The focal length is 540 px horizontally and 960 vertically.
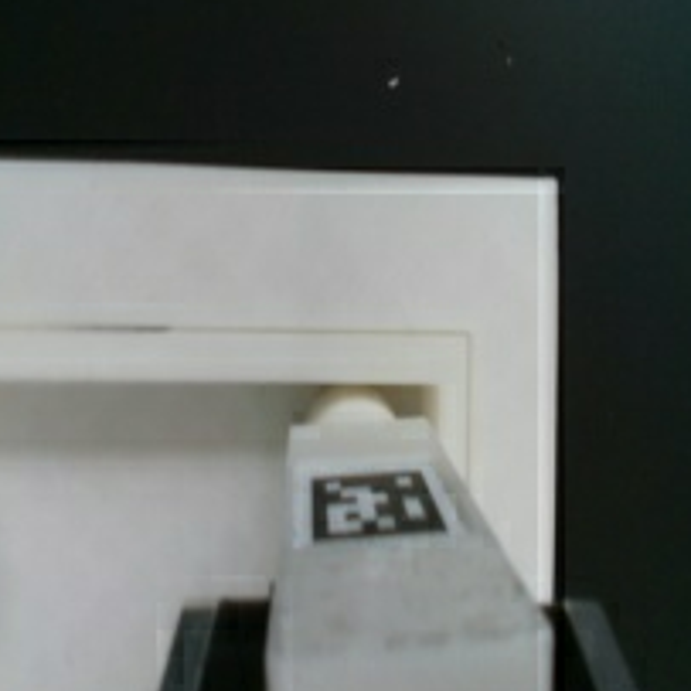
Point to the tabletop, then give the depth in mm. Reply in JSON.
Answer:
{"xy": [171, 284], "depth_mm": 121}

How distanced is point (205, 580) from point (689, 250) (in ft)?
0.487

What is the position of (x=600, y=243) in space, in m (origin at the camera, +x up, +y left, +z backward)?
(0.017, -0.073, -0.154)

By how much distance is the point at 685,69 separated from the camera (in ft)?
0.504

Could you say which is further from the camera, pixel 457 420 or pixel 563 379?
pixel 563 379

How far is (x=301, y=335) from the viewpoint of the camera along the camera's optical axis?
123 millimetres

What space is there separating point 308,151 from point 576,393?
0.086 meters

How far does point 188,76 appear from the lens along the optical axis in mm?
146

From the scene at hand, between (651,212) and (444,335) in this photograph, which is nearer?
(444,335)

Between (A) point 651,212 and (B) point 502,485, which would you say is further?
(A) point 651,212

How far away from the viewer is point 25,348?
119 mm

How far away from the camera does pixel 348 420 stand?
4.99 inches

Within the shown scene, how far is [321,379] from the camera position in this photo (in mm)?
123

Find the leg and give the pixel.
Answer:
(389, 583)

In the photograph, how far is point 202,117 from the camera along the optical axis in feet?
0.481

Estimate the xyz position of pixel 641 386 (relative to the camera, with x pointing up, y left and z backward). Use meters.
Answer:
(-0.007, -0.086, -0.156)

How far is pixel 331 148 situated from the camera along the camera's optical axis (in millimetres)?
149

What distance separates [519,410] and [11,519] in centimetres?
13.3
